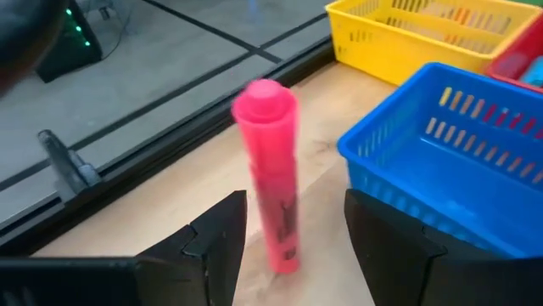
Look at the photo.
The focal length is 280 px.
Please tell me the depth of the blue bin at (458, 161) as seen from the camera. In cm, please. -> Looks like 19.7 cm.
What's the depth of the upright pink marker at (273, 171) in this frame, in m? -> I'd estimate 0.090 m.
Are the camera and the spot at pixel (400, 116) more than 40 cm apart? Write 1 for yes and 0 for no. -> 0
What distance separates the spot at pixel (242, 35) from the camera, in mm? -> Roughly 2307 mm from the viewpoint.
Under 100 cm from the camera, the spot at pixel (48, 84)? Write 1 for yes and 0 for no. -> 0
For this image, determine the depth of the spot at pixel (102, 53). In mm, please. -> 2245 mm, roughly.
